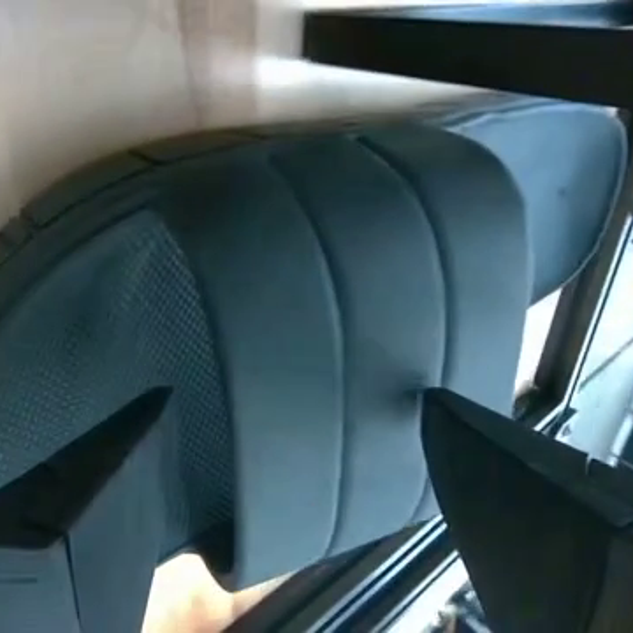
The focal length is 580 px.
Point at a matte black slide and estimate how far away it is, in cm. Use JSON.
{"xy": [294, 271], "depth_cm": 10.2}
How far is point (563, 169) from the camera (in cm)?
19.3
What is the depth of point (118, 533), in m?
0.070
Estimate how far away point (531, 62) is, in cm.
9.9
